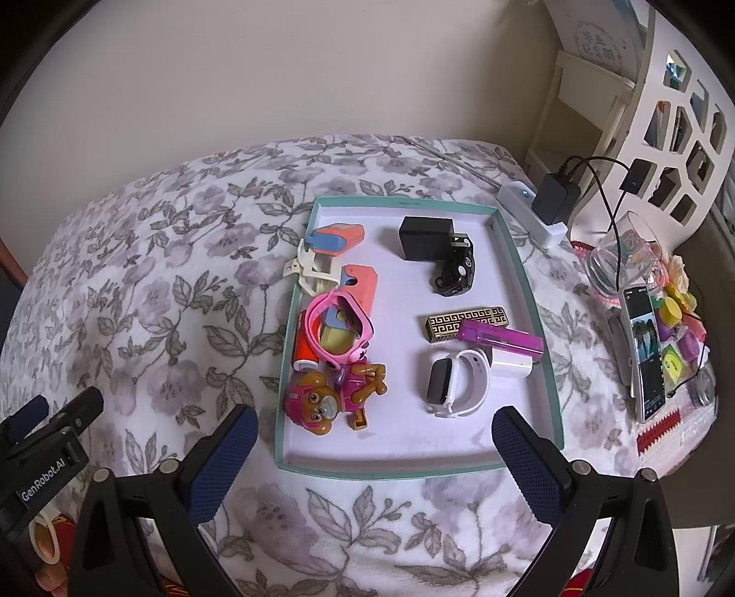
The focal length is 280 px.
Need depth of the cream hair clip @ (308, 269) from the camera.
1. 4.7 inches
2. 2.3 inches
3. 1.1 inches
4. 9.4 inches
4.

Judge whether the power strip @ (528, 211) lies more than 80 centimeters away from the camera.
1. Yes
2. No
2.

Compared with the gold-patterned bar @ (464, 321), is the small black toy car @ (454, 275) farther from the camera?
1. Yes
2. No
1.

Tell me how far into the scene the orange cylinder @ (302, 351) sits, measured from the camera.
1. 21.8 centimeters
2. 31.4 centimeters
1.

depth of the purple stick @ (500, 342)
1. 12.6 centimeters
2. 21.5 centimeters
2.

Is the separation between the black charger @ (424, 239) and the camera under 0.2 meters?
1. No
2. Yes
1.

